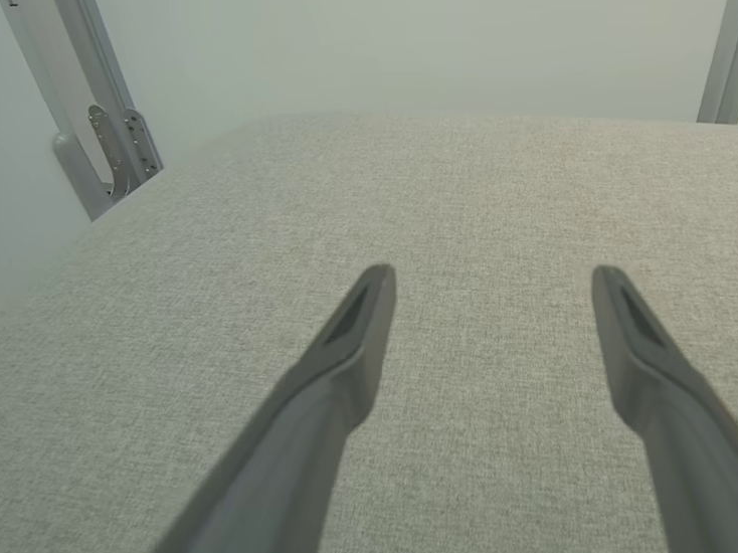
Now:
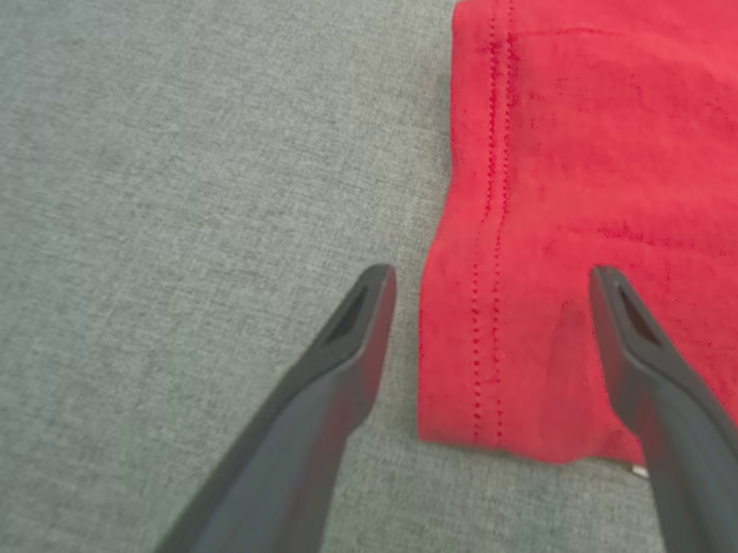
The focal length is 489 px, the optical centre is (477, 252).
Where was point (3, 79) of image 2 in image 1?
[213, 311]
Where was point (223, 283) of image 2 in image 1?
hidden
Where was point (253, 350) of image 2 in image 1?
[389, 429]
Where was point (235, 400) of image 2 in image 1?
[384, 458]
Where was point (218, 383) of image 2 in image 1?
[372, 450]
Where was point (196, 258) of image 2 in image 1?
hidden
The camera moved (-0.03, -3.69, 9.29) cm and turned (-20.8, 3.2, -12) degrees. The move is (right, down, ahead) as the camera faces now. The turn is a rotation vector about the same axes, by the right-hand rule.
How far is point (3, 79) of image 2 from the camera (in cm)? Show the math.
Match in image 1: (213, 311)
Lens distortion: too large to triangulate
Estimated depth ≈ 14.6 cm
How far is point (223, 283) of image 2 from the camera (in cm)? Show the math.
Match in image 1: hidden, so can't triangulate
Estimated depth ≈ 12.7 cm
